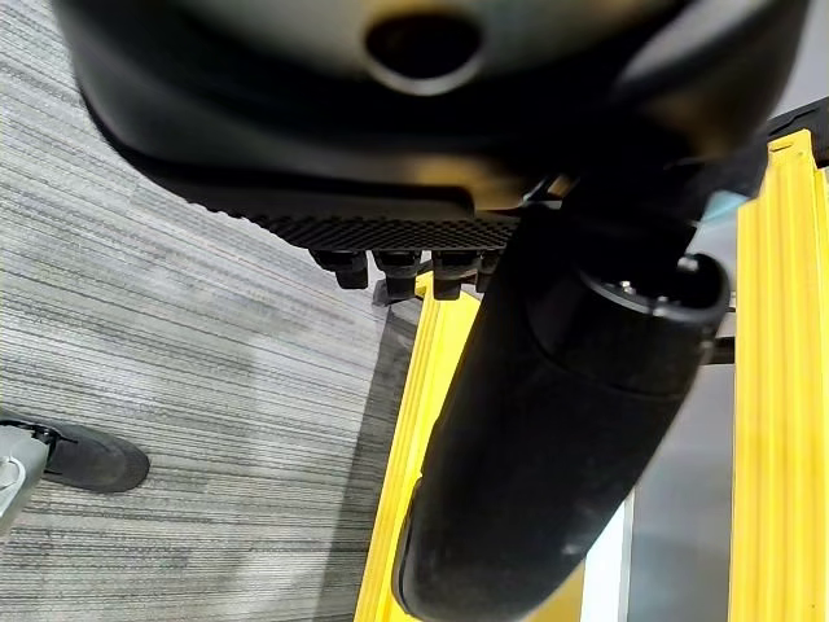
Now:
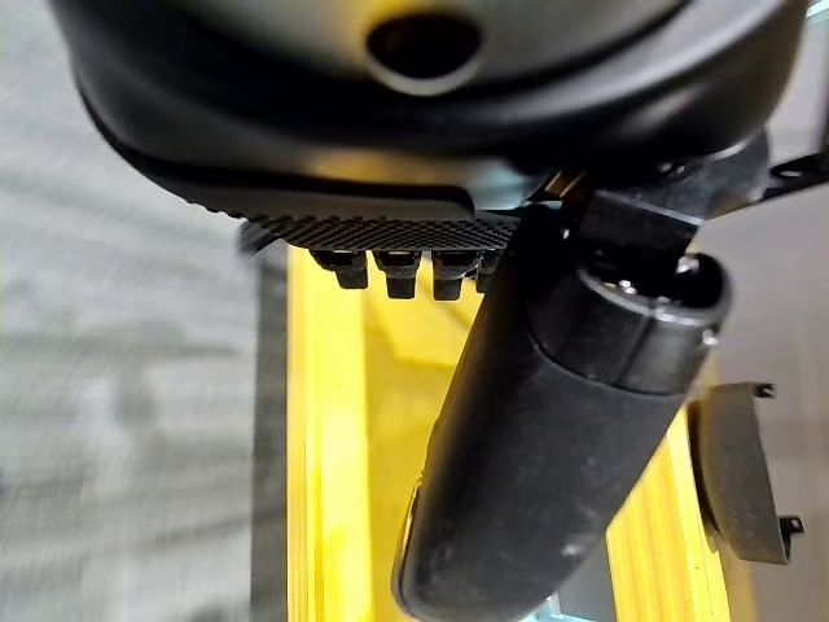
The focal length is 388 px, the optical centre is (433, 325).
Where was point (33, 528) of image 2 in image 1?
[157, 502]
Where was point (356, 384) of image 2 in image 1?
hidden
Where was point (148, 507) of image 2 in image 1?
[245, 507]
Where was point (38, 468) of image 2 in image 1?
[175, 452]
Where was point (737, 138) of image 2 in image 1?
on the gripper
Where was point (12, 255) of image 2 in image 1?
[202, 276]
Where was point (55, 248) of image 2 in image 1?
[234, 274]
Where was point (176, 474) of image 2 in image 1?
[273, 484]
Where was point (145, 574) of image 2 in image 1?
[227, 568]
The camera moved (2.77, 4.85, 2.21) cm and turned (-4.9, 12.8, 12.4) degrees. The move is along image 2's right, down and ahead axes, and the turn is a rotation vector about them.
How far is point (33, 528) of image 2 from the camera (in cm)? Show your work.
In image 1: (157, 502)
Lens distortion: too large to triangulate
Estimated depth ~ 39.5 cm
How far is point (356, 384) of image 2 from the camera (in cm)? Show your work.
In image 1: hidden, so can't triangulate
Estimated depth ~ 50.6 cm
